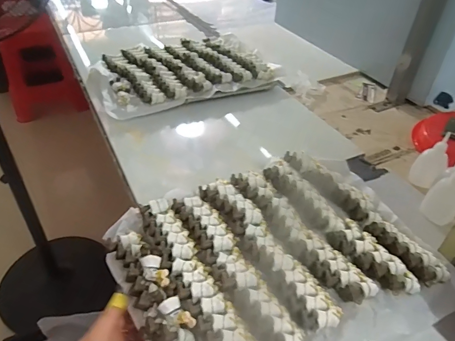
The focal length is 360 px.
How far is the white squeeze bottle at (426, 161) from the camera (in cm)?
55.0
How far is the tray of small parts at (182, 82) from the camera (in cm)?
79.8
